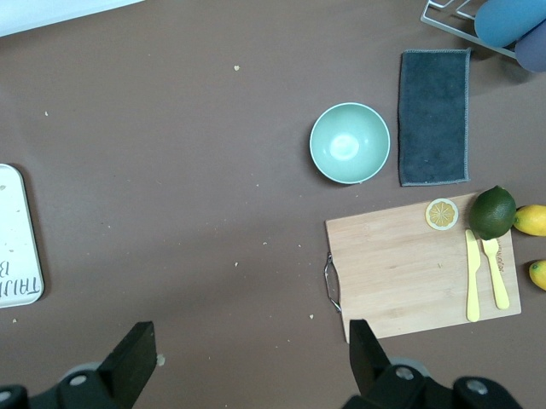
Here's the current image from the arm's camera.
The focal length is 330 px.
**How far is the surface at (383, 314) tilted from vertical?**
90 deg

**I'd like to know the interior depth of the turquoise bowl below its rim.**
3 cm

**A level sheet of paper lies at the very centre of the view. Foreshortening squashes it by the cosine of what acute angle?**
4 deg

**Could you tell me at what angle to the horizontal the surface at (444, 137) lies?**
0 deg

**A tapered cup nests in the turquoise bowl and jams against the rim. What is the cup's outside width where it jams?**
12 cm

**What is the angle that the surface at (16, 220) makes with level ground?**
2 deg

